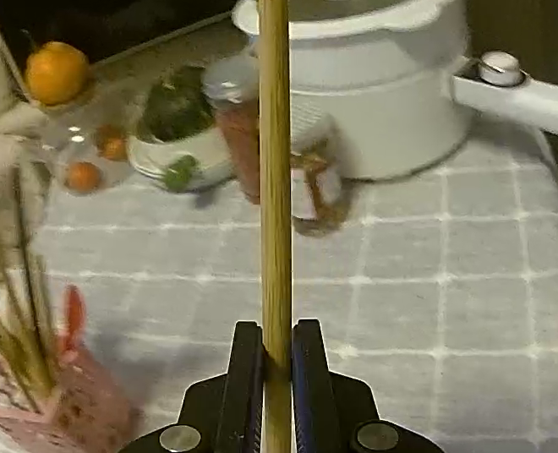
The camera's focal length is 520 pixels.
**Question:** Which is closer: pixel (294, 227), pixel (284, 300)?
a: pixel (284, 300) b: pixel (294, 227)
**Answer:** a

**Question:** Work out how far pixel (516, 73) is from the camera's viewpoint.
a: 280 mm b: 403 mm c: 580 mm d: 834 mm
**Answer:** b

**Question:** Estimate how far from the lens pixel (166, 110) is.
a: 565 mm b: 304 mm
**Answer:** a

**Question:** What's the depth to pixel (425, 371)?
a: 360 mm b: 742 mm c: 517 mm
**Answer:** a

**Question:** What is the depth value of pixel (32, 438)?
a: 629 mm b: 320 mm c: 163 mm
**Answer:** b

